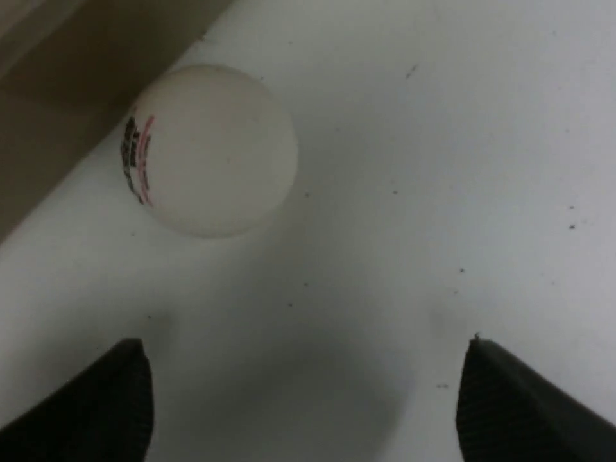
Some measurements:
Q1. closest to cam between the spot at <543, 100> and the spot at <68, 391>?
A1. the spot at <68, 391>

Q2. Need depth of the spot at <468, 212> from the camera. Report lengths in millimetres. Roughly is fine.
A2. 160 mm

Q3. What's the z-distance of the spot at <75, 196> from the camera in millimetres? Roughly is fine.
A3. 153 mm

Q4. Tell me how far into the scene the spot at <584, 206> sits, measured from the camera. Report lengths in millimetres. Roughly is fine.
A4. 164 mm

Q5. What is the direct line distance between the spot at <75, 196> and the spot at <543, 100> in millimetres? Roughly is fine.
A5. 137 mm

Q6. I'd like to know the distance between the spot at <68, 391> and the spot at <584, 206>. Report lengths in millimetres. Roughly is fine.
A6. 140 mm

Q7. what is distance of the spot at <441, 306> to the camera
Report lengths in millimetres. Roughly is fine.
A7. 150 mm

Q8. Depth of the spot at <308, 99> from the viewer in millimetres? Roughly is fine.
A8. 169 mm

